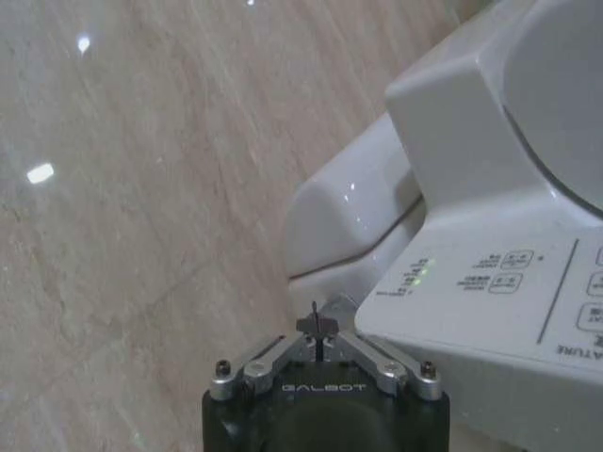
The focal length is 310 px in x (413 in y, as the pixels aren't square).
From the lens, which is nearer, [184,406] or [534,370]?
[534,370]

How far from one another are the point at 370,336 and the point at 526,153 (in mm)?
103

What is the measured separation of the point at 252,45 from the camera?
17.35 inches

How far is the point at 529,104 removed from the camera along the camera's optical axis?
5.53 inches

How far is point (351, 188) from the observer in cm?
24.7

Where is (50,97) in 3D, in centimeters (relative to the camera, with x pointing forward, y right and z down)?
(30.8, -25.9, -10.3)

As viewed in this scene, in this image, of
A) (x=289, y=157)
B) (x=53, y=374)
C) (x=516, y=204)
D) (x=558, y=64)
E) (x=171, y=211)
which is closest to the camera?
(x=558, y=64)

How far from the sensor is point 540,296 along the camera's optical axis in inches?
4.70

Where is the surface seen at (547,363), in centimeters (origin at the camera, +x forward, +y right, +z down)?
(10.0, 8.0, 3.3)

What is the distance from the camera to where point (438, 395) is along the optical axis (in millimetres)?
119

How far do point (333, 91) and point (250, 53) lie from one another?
0.138 m

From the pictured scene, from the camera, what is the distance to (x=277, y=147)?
41.8 cm

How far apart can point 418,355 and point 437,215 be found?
0.084 meters

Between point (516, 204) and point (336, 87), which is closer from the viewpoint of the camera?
point (516, 204)

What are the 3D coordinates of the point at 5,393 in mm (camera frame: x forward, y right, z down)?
(243, -239, 96)

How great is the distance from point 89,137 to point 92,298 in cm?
12.7

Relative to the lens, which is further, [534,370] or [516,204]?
[516,204]

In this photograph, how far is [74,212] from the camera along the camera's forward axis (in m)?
0.293

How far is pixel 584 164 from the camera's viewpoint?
13.2cm

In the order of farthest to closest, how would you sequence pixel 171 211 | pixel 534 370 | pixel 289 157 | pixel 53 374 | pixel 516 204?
pixel 289 157
pixel 171 211
pixel 53 374
pixel 516 204
pixel 534 370

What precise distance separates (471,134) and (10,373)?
1.185ft

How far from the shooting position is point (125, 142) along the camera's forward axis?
329 mm

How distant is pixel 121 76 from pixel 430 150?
1.118 ft
